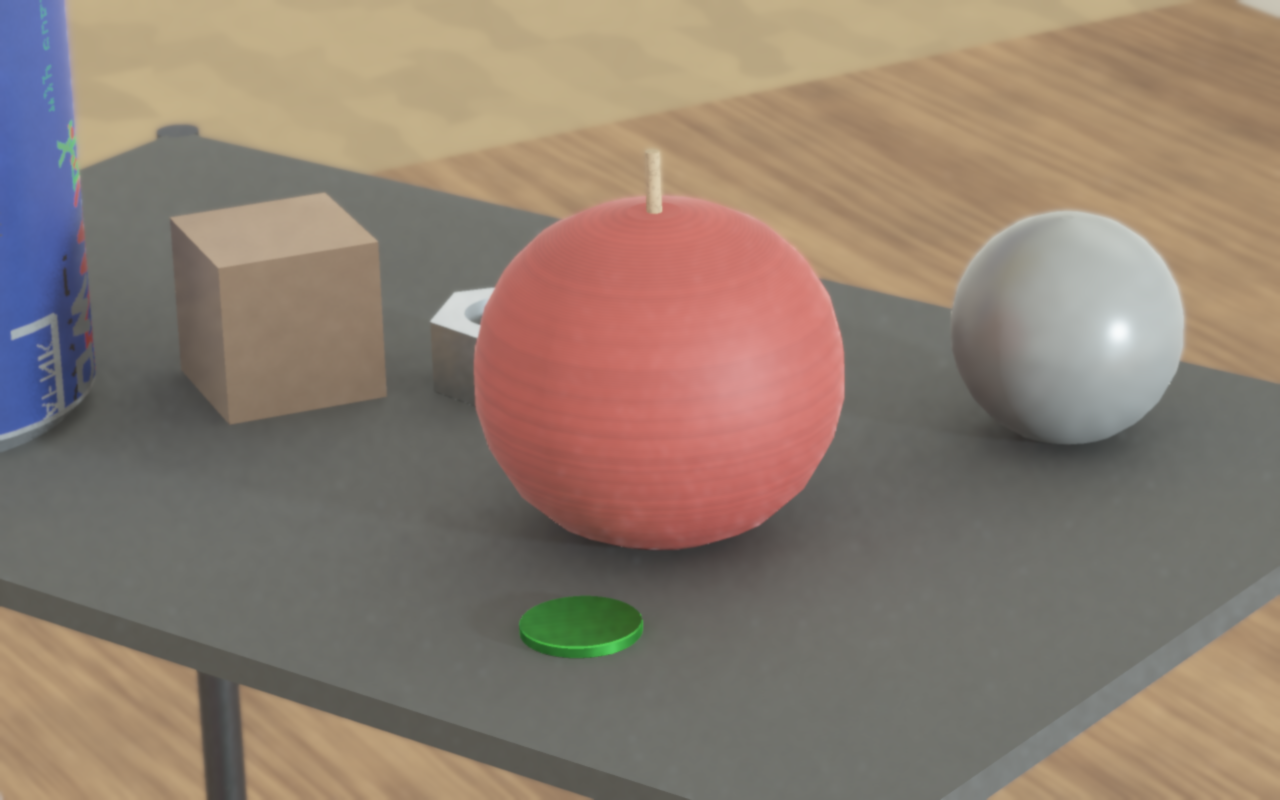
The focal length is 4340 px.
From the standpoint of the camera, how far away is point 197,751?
1210mm

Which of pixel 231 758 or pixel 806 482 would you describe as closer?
pixel 806 482

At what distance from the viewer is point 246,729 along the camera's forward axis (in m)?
1.222

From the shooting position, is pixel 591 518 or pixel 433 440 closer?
pixel 591 518

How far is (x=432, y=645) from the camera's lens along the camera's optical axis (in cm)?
67.7

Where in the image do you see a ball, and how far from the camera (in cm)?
(1067,327), 72.1 cm

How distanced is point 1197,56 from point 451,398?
3.420 feet

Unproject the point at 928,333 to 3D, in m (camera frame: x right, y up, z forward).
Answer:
(0.053, 0.012, 0.795)

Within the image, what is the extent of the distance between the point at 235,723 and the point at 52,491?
0.774 feet

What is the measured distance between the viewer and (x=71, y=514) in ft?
2.392

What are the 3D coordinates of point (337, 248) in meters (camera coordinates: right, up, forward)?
(-0.053, 0.027, 0.761)

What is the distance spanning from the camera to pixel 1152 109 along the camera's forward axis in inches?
67.33

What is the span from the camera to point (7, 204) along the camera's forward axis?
2.420ft

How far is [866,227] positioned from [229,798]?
662mm

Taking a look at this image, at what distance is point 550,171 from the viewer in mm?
1662

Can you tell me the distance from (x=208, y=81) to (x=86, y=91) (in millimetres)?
132

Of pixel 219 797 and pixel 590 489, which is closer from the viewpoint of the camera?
pixel 590 489

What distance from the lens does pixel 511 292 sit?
0.692 m
